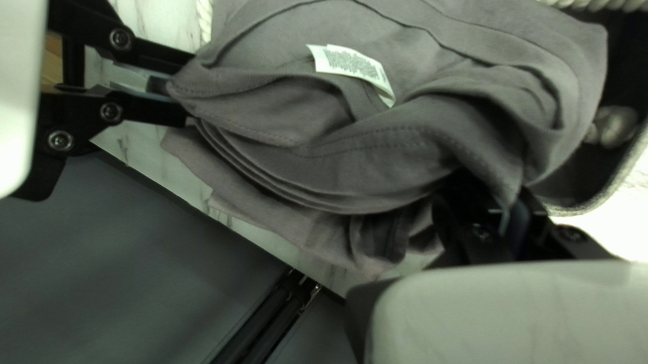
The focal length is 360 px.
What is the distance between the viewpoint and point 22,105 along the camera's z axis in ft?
0.397

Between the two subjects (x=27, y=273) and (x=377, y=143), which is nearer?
(x=377, y=143)

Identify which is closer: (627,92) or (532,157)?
(532,157)

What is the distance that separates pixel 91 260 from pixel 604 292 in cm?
53.1

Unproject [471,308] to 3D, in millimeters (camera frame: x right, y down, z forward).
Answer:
(27, 22, 68)

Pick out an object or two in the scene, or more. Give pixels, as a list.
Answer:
- grey sweatshirt (304, 172)
- white tag (346, 63)

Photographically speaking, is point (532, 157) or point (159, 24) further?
point (159, 24)

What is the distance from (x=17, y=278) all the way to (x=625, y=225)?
2.084ft

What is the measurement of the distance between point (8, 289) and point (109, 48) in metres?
0.409

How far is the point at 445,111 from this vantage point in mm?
130

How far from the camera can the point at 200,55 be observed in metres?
0.155

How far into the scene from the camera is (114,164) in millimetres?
593

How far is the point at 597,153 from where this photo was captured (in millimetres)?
243

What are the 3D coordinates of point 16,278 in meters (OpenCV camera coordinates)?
(-0.354, 0.101, 0.415)

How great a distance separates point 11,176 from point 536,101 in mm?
184

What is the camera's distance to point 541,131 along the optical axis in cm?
11.8

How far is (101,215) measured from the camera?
0.523 m

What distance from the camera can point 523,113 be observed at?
119 mm
